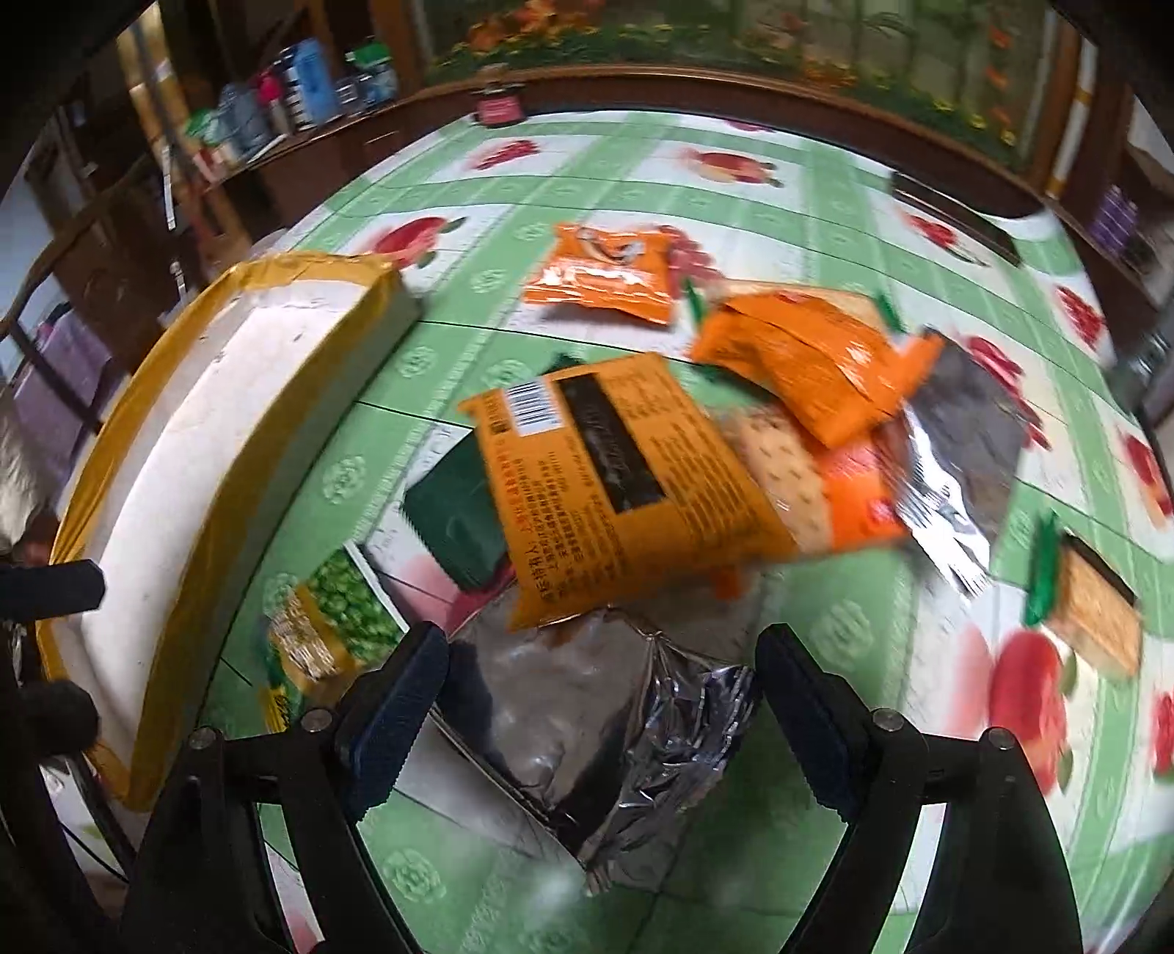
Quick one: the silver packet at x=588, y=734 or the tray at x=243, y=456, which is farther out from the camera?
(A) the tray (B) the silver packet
(A) the tray
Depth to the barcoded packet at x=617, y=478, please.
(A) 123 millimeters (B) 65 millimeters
(A) 123 millimeters
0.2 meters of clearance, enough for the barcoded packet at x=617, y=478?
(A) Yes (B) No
(A) Yes
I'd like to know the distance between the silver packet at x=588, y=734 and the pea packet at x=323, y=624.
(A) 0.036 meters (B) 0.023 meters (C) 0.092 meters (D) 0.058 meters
(C) 0.092 meters
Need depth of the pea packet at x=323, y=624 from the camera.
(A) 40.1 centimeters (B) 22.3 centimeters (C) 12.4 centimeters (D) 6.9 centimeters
(C) 12.4 centimeters
